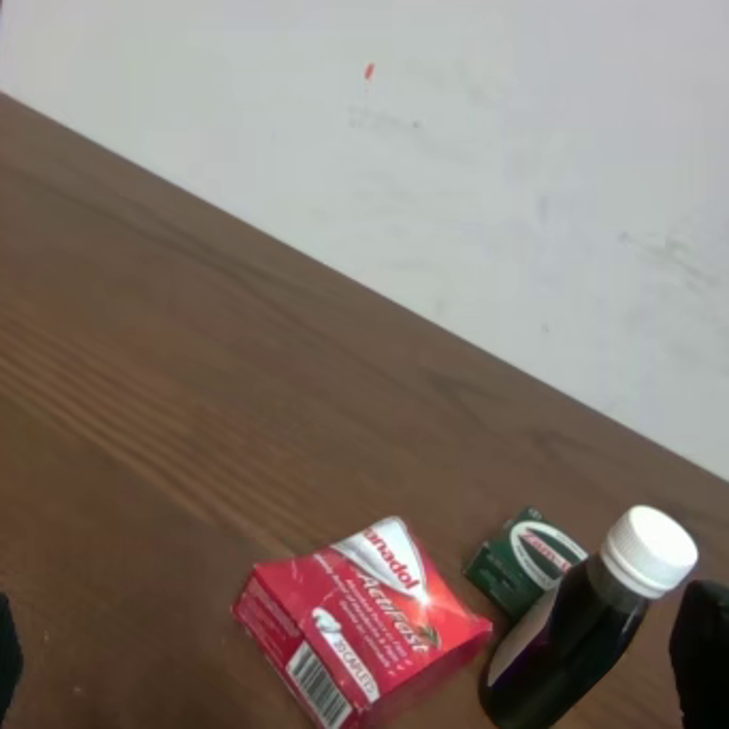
Estimate how far from the lens the bottle @ [568, 640] is. Use cm. around 27.4 centimeters
In this picture, how far from the camera is the green packet @ [521, 563], in cm? around 35.7 centimeters
I need the width of the red Panadol box @ [350, 610]. Use cm. around 8.2 centimeters
